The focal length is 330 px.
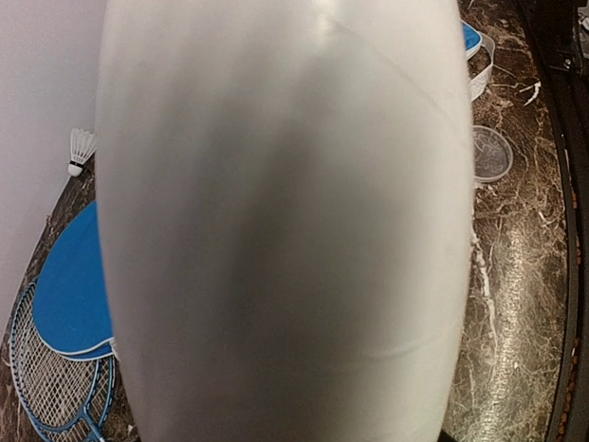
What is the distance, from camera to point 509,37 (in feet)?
1.115

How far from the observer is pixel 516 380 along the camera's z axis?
0.187 meters

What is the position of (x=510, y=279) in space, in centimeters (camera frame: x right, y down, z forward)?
(17.7, 4.7, 22.3)

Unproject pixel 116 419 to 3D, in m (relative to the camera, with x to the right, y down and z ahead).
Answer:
(-0.186, 0.209, 0.262)

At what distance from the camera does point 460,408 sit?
193 mm

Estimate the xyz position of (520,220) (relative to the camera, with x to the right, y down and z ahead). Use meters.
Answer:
(0.199, -0.001, 0.240)

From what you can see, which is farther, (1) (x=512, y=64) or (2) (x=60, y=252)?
(2) (x=60, y=252)

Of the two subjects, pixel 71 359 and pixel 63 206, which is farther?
pixel 63 206

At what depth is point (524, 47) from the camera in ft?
1.063

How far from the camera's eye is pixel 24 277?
1.385ft

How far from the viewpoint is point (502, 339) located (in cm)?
20.5

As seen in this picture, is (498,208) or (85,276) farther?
(85,276)

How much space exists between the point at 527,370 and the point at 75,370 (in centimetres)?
45.5

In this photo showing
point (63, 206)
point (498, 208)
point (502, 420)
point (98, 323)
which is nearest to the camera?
point (502, 420)

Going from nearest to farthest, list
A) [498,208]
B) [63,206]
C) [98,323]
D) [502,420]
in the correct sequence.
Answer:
[502,420] → [498,208] → [98,323] → [63,206]

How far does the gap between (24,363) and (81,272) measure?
0.671 ft

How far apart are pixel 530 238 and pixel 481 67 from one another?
0.228 metres

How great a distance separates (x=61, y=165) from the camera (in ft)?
1.603

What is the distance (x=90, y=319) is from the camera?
0.918 feet

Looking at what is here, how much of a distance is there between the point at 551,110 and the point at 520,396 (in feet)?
0.977

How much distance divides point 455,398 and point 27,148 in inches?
26.55

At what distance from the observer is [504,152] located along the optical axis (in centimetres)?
27.2

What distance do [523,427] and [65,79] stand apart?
78.5 centimetres
